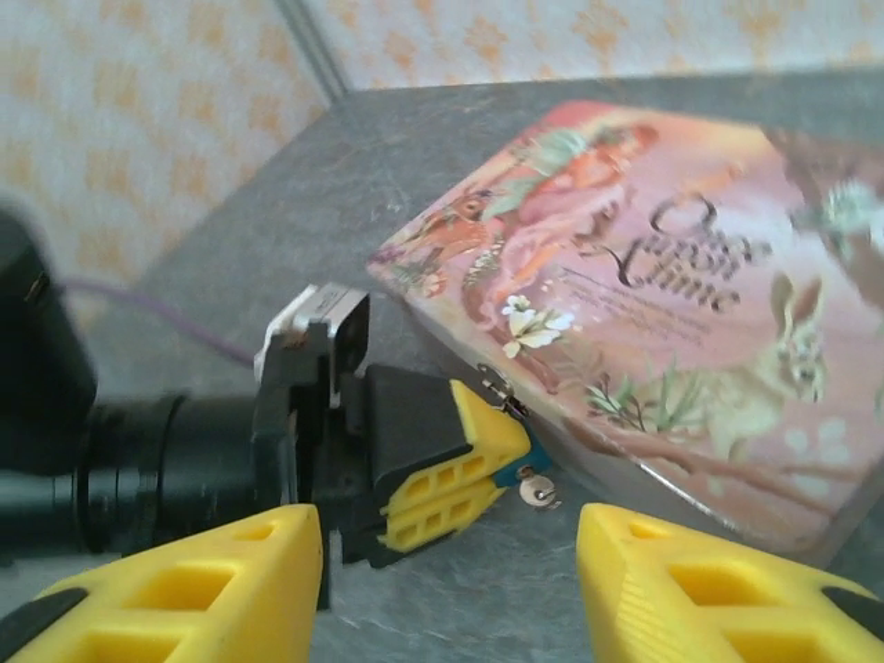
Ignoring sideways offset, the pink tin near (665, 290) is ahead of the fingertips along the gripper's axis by 13.5 centimeters.
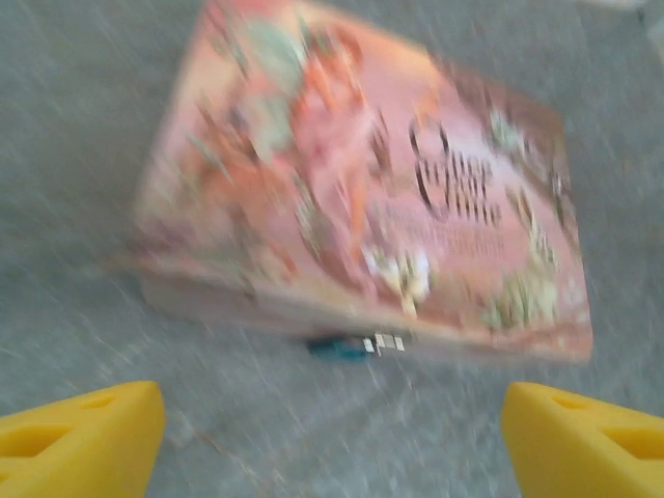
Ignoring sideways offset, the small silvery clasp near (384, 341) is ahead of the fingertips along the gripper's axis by 9.2 centimeters.
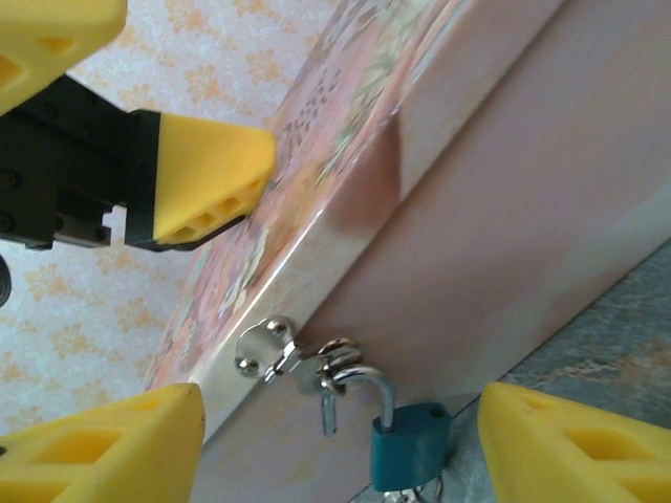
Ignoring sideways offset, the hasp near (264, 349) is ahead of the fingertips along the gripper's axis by 1.5 centimeters.
